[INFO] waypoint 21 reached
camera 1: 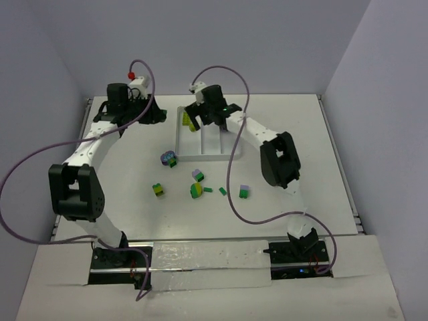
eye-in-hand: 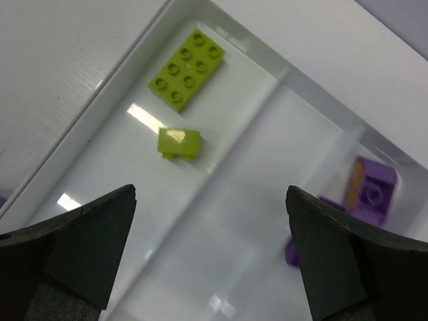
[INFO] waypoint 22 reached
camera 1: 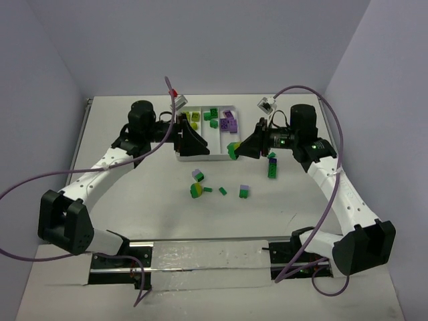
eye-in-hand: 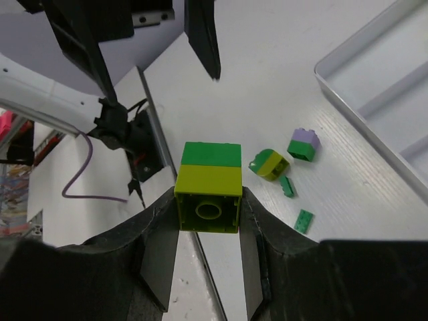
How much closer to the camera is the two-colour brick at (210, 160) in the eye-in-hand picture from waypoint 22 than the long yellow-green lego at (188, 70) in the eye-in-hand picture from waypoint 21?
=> 79 millimetres
